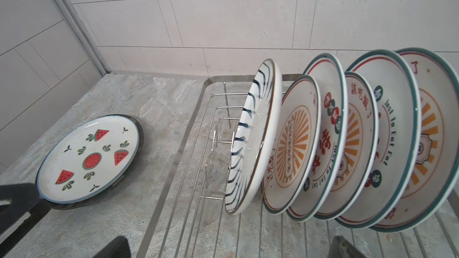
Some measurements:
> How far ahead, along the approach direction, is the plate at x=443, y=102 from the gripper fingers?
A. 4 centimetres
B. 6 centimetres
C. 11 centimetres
C.
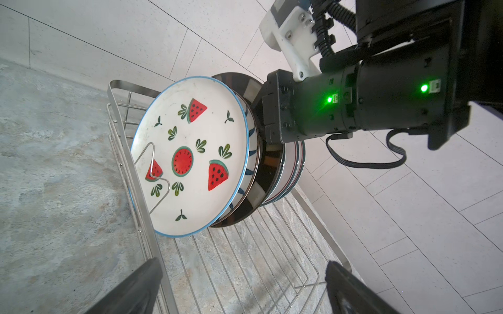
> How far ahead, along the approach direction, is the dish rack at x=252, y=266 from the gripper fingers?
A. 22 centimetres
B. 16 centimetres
B.
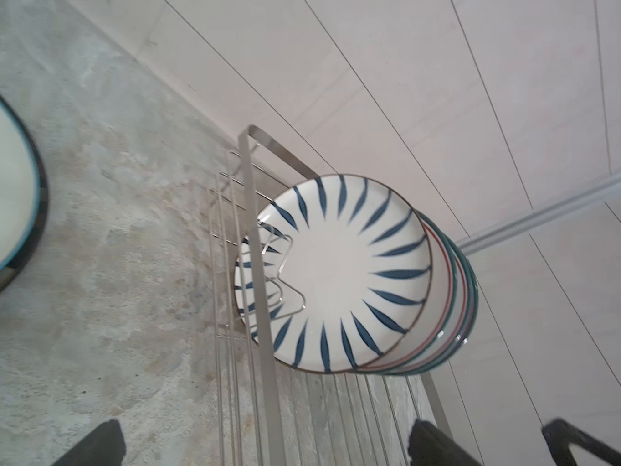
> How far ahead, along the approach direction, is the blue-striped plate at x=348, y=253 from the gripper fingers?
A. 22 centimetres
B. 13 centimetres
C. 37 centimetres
A.
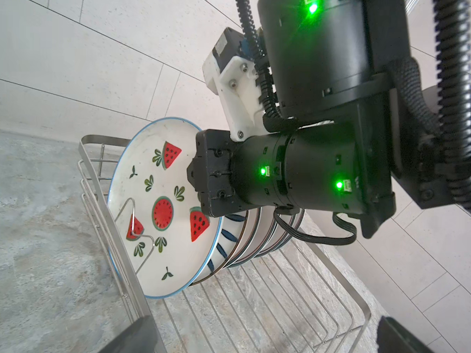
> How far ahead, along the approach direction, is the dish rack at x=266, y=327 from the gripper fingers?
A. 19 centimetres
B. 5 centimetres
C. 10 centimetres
A.
